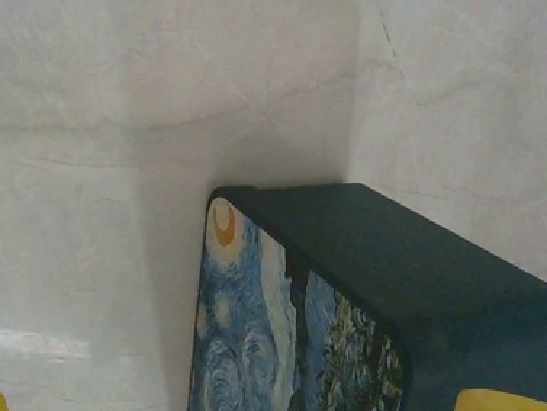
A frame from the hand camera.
What is the distance between the camera and the surface at column 179, row 7? Report lengths in centimeters. Roughly is fine. Number only.
=> 21
Find the distance between the surface at column 135, row 221 and the blue tin near column 422, row 292. Report lengths in centimeters. Roughly is fine. Number only.
=> 12
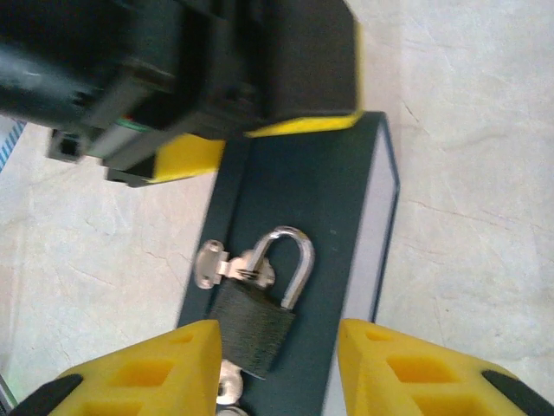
What is the distance between the camera and the padlock near column 253, row 325? Report lengths in centimeters. Roughly is fine. Number only.
=> 13
Find the distance between the surface at column 56, row 209 and the surface at column 504, row 400. Report lengths in centimeters. Roughly is fine. Number only.
=> 49
